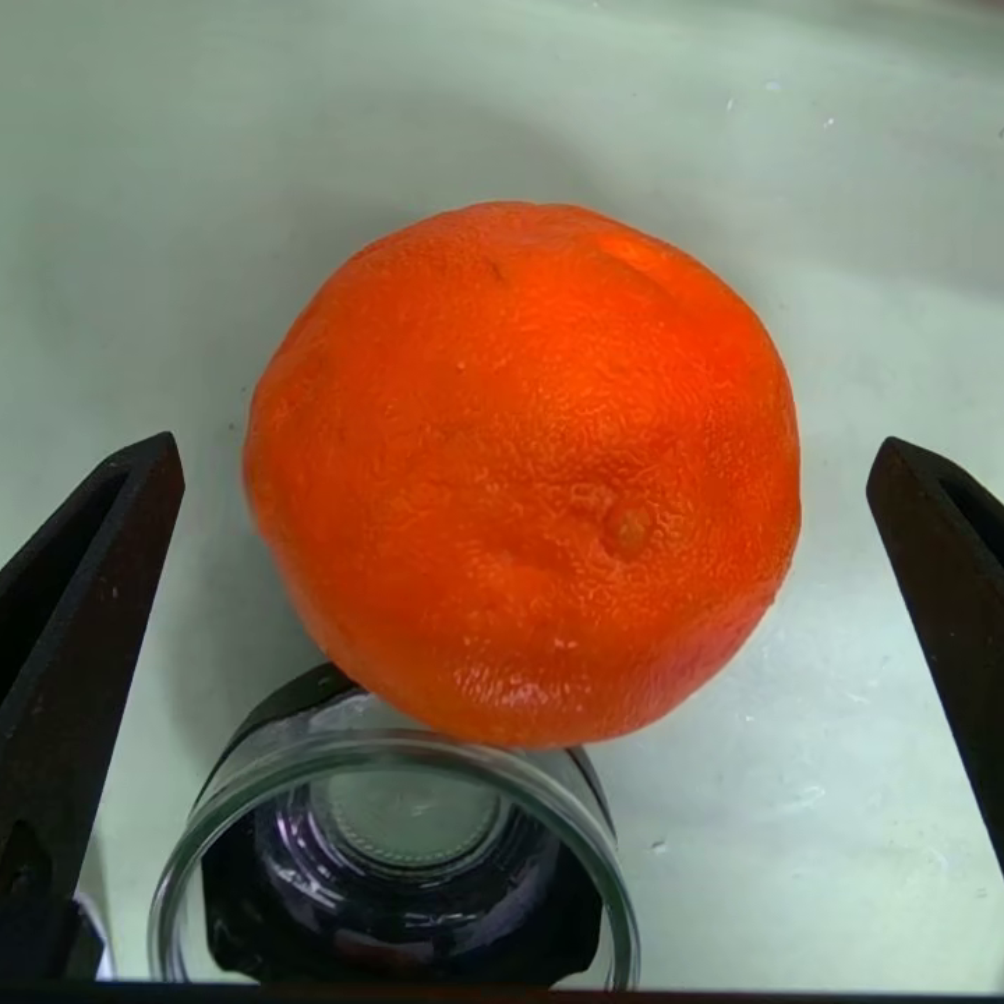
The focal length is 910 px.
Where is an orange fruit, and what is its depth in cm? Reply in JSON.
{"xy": [526, 469], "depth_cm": 9.5}
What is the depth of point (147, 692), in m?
0.183
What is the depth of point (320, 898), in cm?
17.9
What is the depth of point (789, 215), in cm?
15.3
